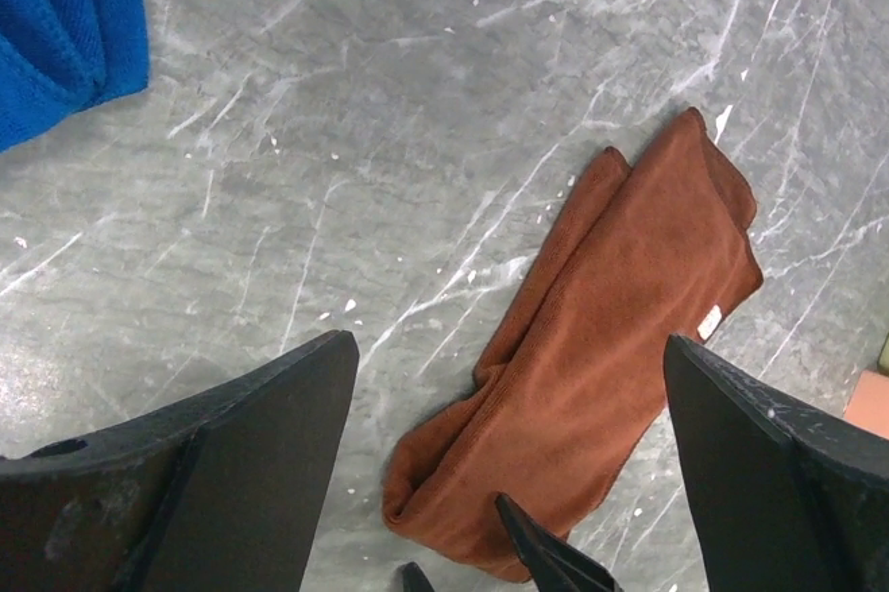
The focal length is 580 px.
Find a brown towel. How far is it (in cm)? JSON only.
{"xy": [642, 262], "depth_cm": 36.3}
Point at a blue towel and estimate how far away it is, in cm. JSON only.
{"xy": [55, 38], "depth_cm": 18.2}
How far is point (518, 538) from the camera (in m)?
0.30
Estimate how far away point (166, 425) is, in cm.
8.4
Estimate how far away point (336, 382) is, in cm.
13.4
